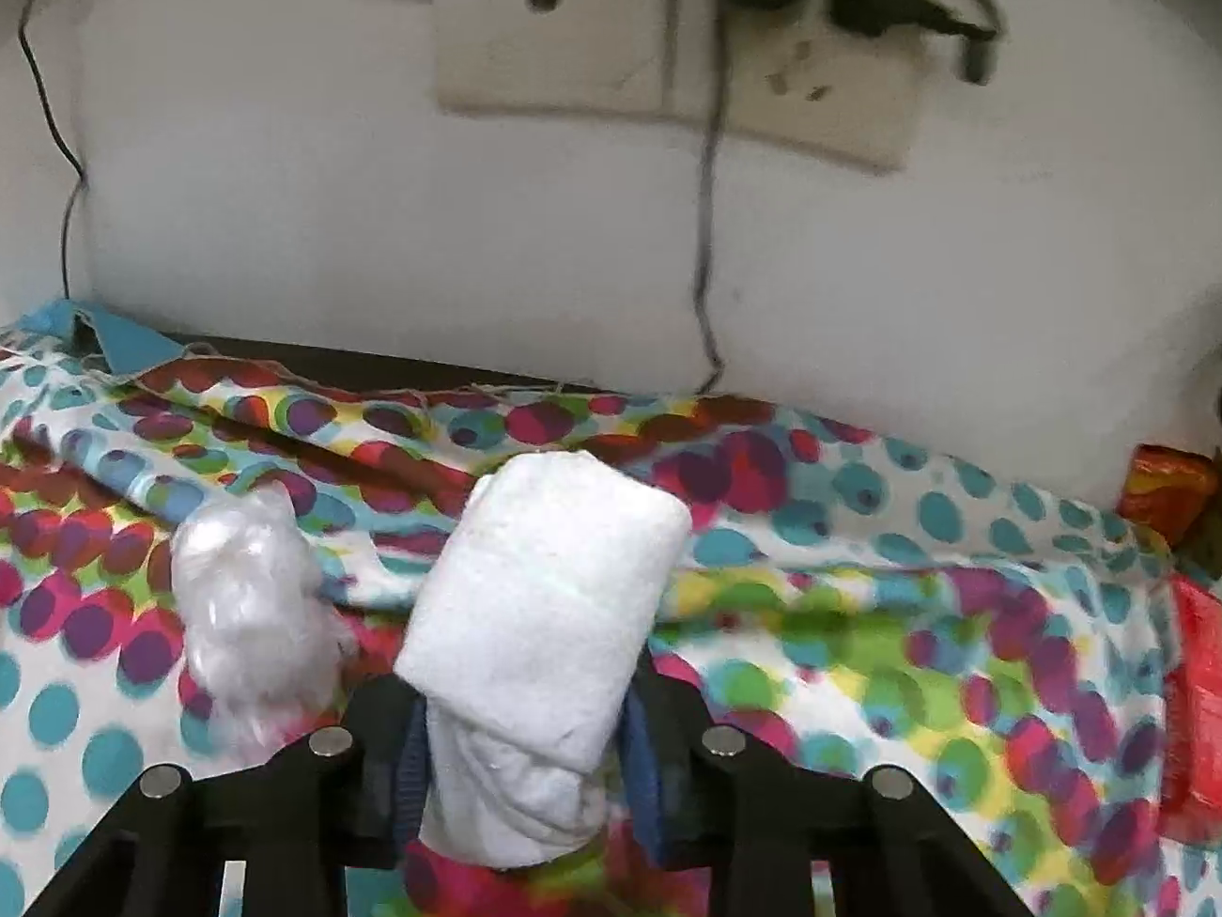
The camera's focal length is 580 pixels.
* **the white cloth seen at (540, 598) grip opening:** 40 millimetres.
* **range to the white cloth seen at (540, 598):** 98 millimetres.
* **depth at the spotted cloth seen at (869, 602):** 146 millimetres.
